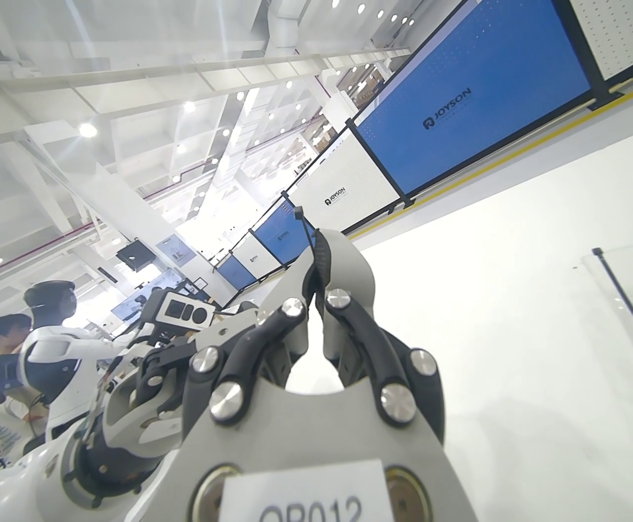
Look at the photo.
the spot at x=447, y=106 camera depth	1.8 meters.
camera depth of the spot at x=139, y=122	3.2 meters.
the spot at x=177, y=79 or the spot at x=441, y=407 in front	The spot at x=441, y=407.
the spot at x=421, y=21 distance from viewpoint	5.1 meters.
the spot at x=571, y=61 z-depth	1.4 meters.
